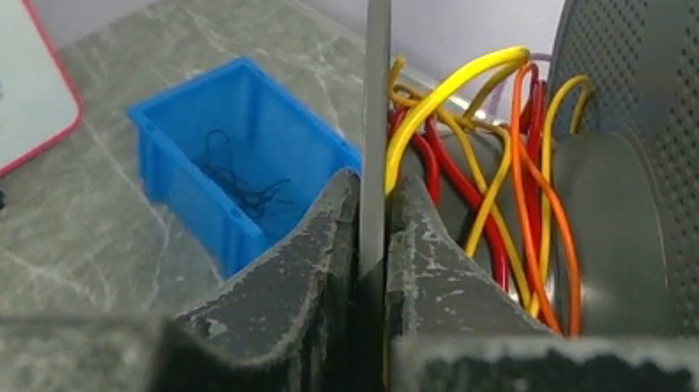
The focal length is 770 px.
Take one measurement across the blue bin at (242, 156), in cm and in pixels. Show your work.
Real size ≈ 17.0 cm
Edge pixels: (171, 207), (290, 94)
Apparent size = sqrt((290 - 171)^2 + (207 - 94)^2) = 164 px
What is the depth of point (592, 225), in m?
0.183
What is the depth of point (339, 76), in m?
1.041
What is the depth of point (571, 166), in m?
0.195
